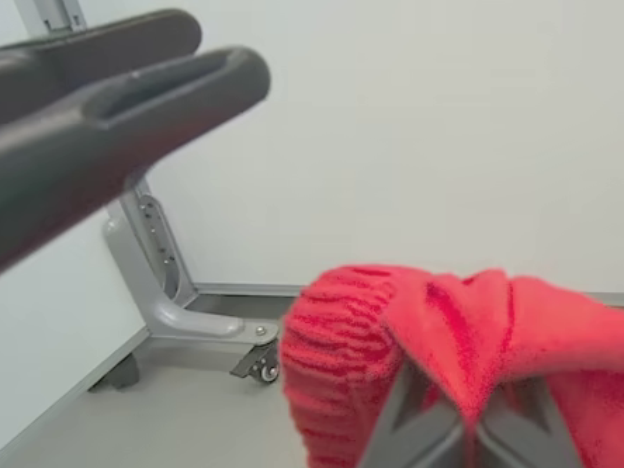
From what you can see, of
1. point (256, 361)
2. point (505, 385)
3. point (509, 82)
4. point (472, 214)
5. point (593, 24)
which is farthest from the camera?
point (256, 361)

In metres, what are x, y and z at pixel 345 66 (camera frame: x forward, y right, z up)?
(0.877, 0.043, 0.208)

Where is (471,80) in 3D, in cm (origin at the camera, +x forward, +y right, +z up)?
(80.6, 18.9, 18.2)

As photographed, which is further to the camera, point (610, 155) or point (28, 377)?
point (28, 377)

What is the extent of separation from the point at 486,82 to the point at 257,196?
391 millimetres

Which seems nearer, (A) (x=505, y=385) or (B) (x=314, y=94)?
(A) (x=505, y=385)

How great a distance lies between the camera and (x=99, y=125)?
0.120 metres

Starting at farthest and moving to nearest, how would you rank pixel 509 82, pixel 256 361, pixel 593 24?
pixel 256 361 > pixel 509 82 > pixel 593 24

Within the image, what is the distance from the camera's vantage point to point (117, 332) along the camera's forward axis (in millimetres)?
1031

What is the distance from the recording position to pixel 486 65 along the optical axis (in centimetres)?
79.0

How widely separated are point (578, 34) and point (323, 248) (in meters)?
0.472

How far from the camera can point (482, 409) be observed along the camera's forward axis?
0.082 m

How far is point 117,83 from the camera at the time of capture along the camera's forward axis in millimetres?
123

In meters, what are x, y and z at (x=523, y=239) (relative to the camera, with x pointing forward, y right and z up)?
(0.868, 0.274, -0.007)

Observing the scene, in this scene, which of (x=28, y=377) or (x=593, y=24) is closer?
(x=593, y=24)

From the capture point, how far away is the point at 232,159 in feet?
3.375

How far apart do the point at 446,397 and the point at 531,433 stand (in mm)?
12

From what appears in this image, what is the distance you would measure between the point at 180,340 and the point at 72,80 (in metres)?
0.930

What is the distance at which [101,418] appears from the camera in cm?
105.2

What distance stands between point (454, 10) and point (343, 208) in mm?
319

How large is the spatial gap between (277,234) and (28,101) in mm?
893

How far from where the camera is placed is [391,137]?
891mm

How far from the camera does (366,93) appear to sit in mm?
879
